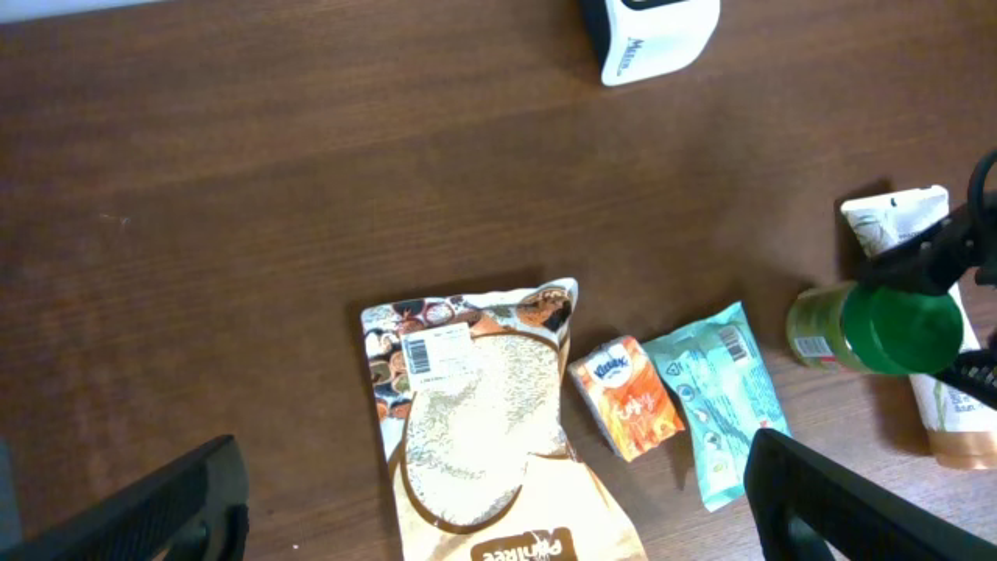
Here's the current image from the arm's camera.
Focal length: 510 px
Question: I'm about to grab the printed white label at pixel (438, 349). How wide is it? In millimeters, please.
Answer: 47 millimeters

Question: How distant is the barcode at pixel (732, 340) from the green lid at pixel (901, 326)? In millimeters, please.
Answer: 98 millimeters

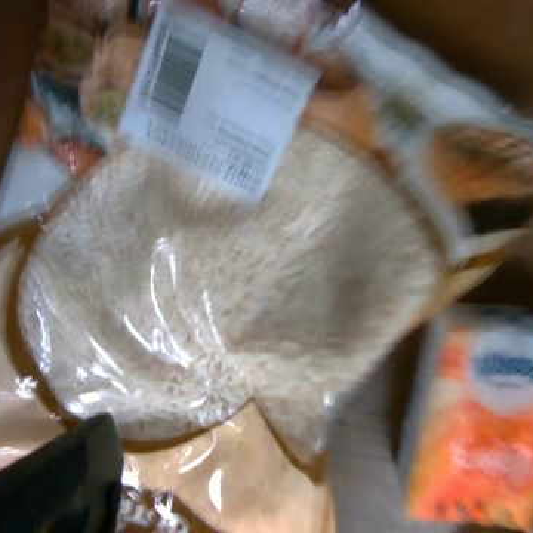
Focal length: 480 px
Question: I'm about to grab the barcode at pixel (182, 54). How wide is it? In millimeters, please.
Answer: 10 millimeters

Question: How distant is the printed white label at pixel (222, 89) from the barcode at pixel (182, 54)? In millimeters, please.
Answer: 15 millimeters

